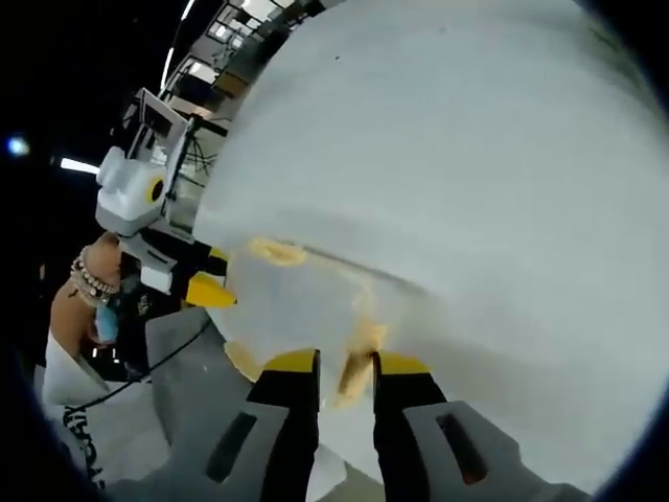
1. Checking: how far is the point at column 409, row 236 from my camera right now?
17.9 centimetres.
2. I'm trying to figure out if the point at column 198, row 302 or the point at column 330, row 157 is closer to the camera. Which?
The point at column 198, row 302.
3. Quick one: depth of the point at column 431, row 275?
16.3 centimetres.
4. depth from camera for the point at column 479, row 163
14.8 centimetres.
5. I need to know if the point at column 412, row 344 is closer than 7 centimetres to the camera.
Nope.
